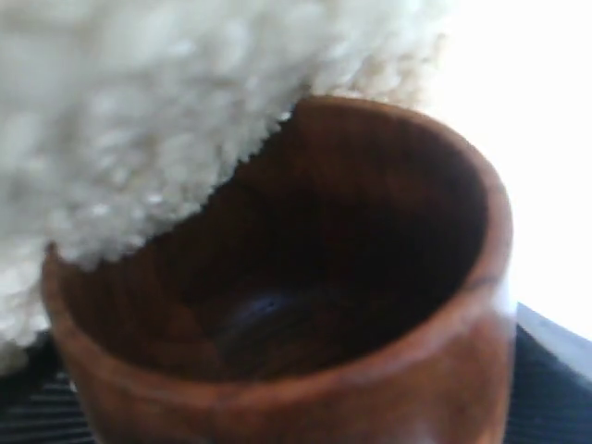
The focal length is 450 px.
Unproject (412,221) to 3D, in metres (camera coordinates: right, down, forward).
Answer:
(0.025, 0.004, 0.099)

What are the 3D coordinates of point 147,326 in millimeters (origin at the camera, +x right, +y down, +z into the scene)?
(-30, 25, 93)

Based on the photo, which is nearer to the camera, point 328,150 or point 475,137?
point 328,150

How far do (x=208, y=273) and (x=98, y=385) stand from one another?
0.149 feet

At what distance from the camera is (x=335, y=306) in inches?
4.45

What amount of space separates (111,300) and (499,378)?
0.068 meters

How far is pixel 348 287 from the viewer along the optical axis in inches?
4.51

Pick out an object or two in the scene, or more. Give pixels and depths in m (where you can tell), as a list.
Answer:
- wooden cup (278, 277): 0.114 m
- rice (121, 120)

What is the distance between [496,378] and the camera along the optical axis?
6.9 cm

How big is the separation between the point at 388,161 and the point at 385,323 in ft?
0.132

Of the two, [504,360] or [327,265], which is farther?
[327,265]

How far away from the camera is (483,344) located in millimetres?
63

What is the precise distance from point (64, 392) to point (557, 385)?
0.079 metres

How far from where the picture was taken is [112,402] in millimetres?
61

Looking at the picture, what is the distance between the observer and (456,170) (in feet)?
0.276

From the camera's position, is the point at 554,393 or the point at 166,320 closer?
the point at 554,393

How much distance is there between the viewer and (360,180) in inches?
3.97

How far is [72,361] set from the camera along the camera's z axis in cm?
6.4
